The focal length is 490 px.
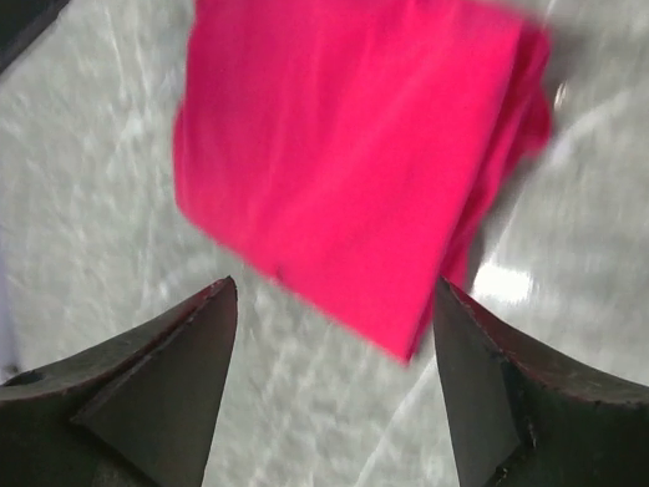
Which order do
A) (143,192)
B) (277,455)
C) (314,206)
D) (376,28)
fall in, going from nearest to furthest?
(376,28)
(314,206)
(277,455)
(143,192)

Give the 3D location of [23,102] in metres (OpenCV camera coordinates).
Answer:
(-0.356, -0.166, 0.587)

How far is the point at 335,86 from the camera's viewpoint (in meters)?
0.29

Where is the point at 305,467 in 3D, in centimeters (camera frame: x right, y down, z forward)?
(-1.6, 19.0, 41.9)

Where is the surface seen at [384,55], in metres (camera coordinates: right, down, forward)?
(0.033, -0.104, 0.265)

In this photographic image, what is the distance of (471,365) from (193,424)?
62 millimetres

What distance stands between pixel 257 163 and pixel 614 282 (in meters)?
0.23

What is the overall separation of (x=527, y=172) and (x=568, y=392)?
8.32 inches

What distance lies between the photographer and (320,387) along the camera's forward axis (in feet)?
1.26

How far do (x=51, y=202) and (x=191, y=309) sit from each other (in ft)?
1.86

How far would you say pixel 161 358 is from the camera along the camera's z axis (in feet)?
0.30

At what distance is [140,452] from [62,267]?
23.92 inches

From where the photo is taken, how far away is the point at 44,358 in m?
0.72

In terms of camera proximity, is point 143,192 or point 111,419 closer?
point 111,419

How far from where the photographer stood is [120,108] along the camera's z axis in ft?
1.53

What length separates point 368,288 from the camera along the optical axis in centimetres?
31.7

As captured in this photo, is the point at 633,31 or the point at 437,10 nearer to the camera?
the point at 633,31

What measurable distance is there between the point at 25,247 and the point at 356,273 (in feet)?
1.82

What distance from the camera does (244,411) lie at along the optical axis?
454 mm

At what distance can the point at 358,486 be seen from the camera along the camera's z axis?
1.265 feet

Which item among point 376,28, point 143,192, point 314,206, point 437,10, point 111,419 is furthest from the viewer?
point 143,192

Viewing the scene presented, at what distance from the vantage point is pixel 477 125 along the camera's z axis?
23.7cm

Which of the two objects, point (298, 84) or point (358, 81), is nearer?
point (358, 81)
